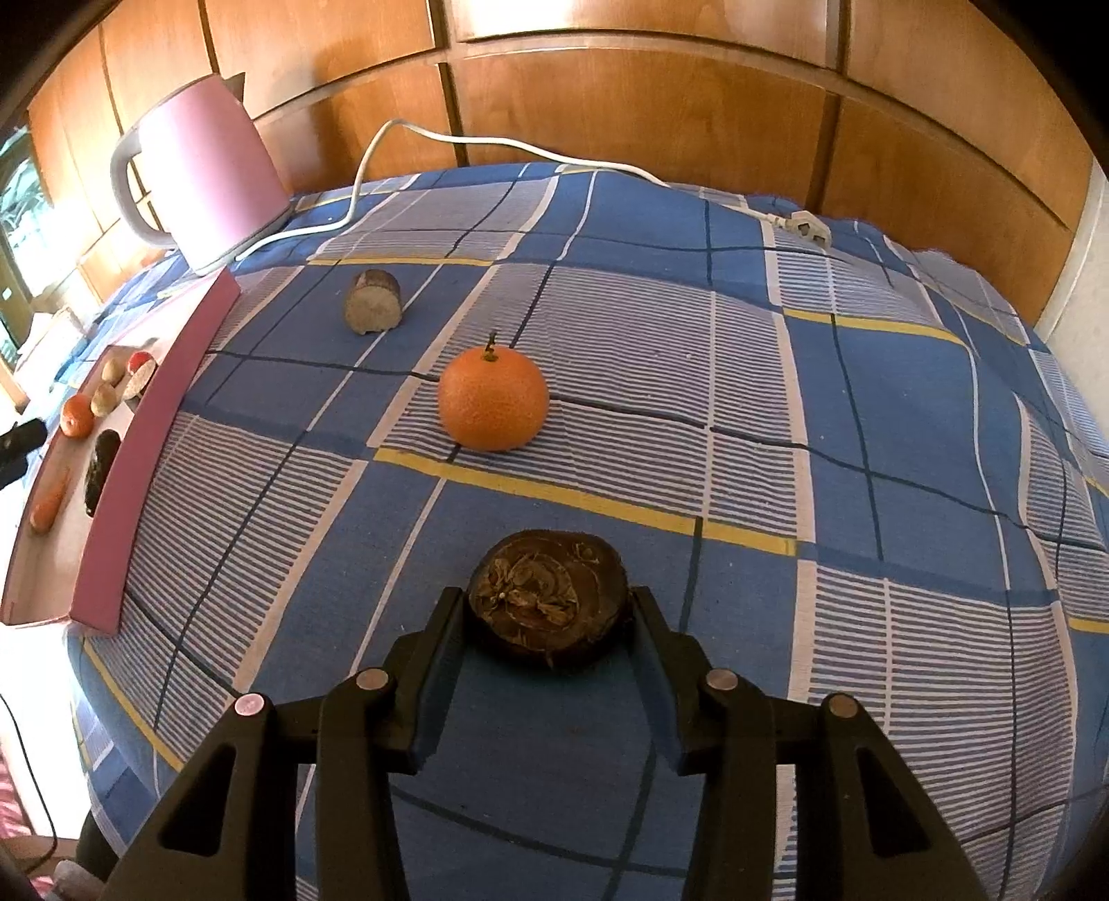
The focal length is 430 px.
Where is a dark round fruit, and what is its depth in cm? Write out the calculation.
Location: (549, 597)
Opposite edges: (466, 592), (627, 604)
Apparent span = sqrt((627 - 466)**2 + (604 - 592)**2) = 161 px
Real span ~ 4.2 cm
Depth = focal length * real span / apparent span = 430 * 4.2 / 161 = 11.2 cm
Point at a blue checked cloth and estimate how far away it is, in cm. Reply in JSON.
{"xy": [867, 389], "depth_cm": 17.1}
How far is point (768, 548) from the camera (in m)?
0.13
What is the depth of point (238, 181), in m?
0.27
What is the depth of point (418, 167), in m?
0.39
